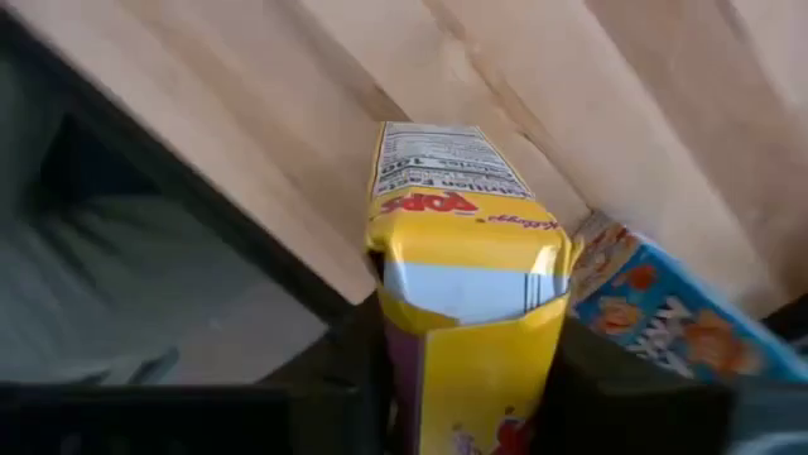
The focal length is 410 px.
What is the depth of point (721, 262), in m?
0.221
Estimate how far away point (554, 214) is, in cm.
21.1
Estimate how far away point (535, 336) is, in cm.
6.6
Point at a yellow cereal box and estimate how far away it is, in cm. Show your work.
Position in the image: (470, 247)
Edge pixels: (379, 287), (567, 294)
Size in pixels = √((567 - 379)² + (294 - 287)²) = 188 px
Real size ≈ 3.1 cm
Depth = focal length × real size / size in pixels = 410 × 3.1 / 188 = 6.8 cm
